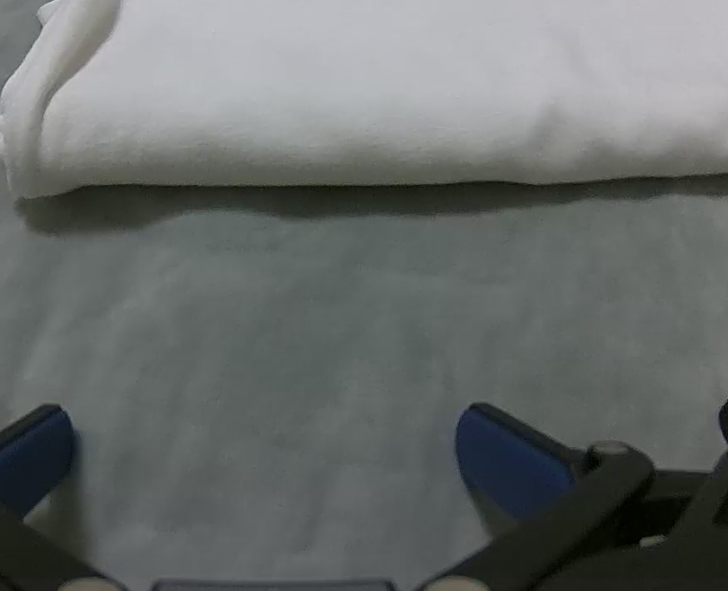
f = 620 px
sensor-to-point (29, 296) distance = 6.6 inches
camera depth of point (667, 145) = 7.4 inches
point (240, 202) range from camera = 7.5 inches
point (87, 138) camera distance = 6.6 inches
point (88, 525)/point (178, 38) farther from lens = point (178, 38)
